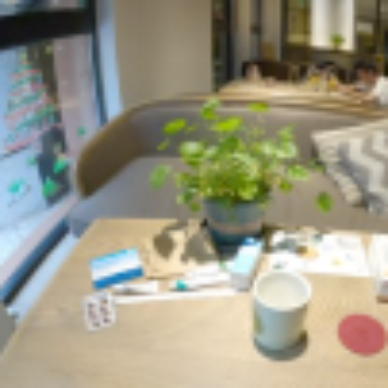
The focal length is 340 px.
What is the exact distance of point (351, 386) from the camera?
38.4 centimetres

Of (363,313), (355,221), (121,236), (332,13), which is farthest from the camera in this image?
(332,13)

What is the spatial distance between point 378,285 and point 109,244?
0.60 metres

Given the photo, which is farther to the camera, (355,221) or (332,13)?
(332,13)

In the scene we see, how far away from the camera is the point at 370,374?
0.40 metres

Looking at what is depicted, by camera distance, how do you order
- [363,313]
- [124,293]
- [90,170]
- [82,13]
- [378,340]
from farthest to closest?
1. [82,13]
2. [90,170]
3. [124,293]
4. [363,313]
5. [378,340]

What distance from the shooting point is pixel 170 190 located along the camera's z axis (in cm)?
138.0

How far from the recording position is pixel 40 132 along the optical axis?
4.775 feet

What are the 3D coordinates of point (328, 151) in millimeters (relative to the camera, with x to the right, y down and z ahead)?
(597, -215, 1446)

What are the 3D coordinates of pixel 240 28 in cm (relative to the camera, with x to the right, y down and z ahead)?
(54.1, -238.5, 431.1)

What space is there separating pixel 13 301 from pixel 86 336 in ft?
3.07

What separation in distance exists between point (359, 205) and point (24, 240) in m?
1.46

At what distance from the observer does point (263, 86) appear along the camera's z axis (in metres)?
2.77

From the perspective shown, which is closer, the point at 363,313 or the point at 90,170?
the point at 363,313

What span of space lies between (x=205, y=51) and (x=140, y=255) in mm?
3065

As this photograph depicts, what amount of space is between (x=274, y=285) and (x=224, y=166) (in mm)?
255

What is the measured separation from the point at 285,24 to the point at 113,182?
5377mm

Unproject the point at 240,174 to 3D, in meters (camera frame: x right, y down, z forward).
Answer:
(0.084, -0.038, 0.626)

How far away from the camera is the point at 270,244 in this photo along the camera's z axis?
0.72 meters

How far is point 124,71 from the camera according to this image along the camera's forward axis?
1.92m

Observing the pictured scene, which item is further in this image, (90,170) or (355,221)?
(90,170)

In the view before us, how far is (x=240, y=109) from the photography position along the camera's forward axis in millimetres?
1657

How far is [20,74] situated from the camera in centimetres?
126.9
